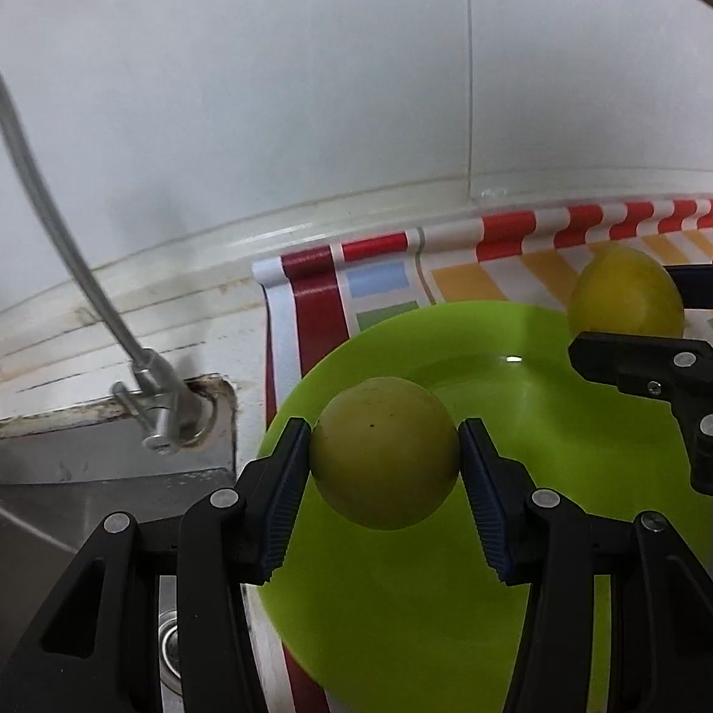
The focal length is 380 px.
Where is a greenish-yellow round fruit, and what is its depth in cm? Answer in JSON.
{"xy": [383, 446], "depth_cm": 9.7}
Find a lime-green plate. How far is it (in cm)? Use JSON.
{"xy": [404, 622], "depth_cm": 11.7}
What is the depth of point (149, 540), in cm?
6.2
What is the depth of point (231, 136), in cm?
19.2
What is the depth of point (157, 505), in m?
0.18
